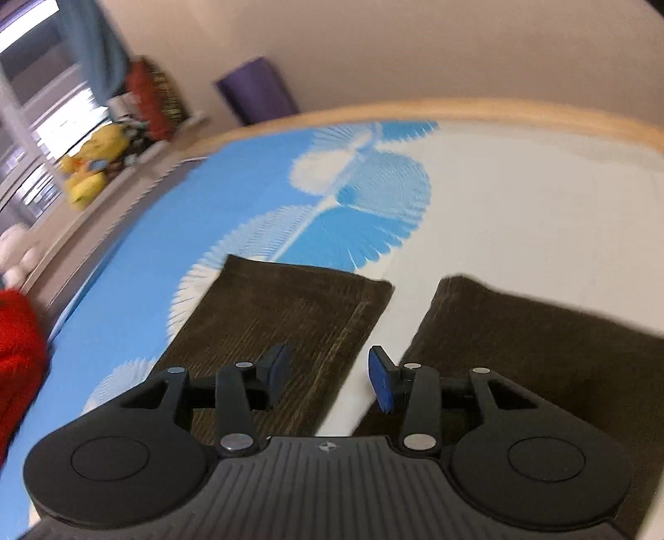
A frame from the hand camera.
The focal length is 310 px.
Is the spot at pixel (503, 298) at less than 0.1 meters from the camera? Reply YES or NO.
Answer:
NO
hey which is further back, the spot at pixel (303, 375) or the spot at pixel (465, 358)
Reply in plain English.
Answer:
The spot at pixel (303, 375) is further away.
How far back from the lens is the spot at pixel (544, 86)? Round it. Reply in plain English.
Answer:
Somewhere near 0.51 meters.
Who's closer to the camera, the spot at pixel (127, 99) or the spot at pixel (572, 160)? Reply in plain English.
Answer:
The spot at pixel (572, 160) is nearer.
